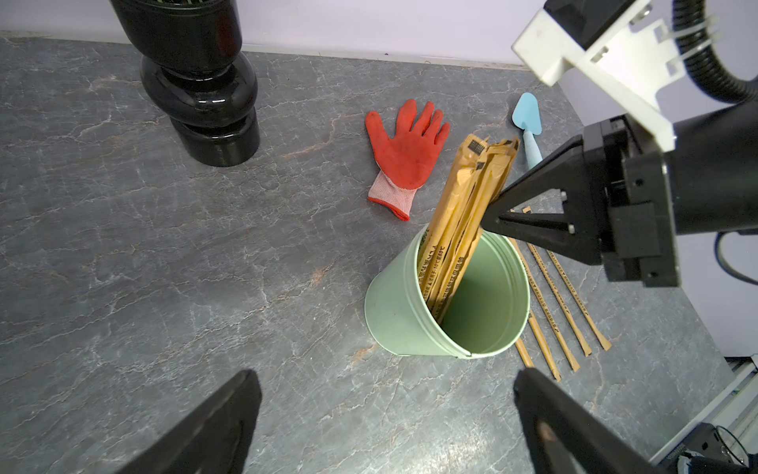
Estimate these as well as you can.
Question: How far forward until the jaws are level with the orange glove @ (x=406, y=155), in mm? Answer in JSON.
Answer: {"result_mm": 370}

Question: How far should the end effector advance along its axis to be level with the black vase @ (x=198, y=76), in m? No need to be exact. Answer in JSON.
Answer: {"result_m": 0.22}

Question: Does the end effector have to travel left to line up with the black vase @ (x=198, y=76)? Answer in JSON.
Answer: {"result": true}

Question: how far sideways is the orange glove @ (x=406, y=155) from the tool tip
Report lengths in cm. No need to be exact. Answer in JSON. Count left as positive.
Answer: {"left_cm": -4}

